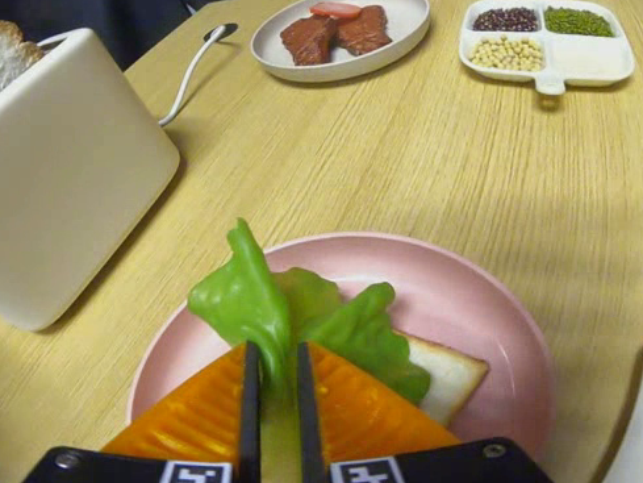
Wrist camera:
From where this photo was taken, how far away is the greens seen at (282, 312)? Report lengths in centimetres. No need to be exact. About 15 centimetres.
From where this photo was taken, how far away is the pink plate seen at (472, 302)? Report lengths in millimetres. The pink plate seen at (472, 302) sits about 202 millimetres away.
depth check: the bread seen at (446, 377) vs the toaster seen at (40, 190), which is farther The toaster lies farther out.
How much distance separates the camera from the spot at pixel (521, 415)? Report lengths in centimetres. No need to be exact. Close to 16 centimetres.
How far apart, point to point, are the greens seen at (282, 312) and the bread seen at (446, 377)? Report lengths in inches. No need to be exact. It comes to 3 inches.
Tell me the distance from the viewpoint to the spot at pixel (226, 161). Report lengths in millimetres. Close to 367 millimetres.
